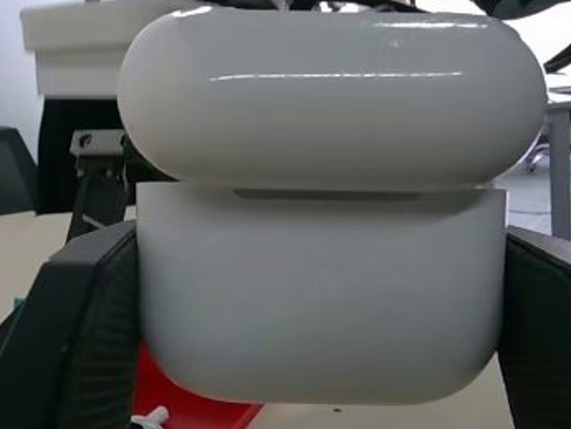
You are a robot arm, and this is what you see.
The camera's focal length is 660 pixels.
Q1. What depth would a depth sensor at the camera report for the point at (244, 413)? Tell me briefly.
A1. Estimated at 12.5 in.

Q2. Estimate depth: the point at (182, 128). Tell me briefly.
A2. Estimated at 3.1 in.

Q3. Where along the depth axis is the point at (441, 373), counting from the camera? Tell me briefly.
A3. Close to 3.3 in.

Q4. does the camera sit more than 6 in from the point at (297, 139)
Yes or no?
A4. no

Q5. How far into the scene is the point at (12, 355), counting from the camera? Tell me briefly.
A5. About 2.5 in.

Q6. If I'm looking through this camera, how far away is the point at (134, 90)? Tell me briefly.
A6. Estimated at 3.2 in.

Q7. What's the depth of the point at (219, 149) in this frame? Answer in a sentence.
A7. I'd estimate 3.1 in.

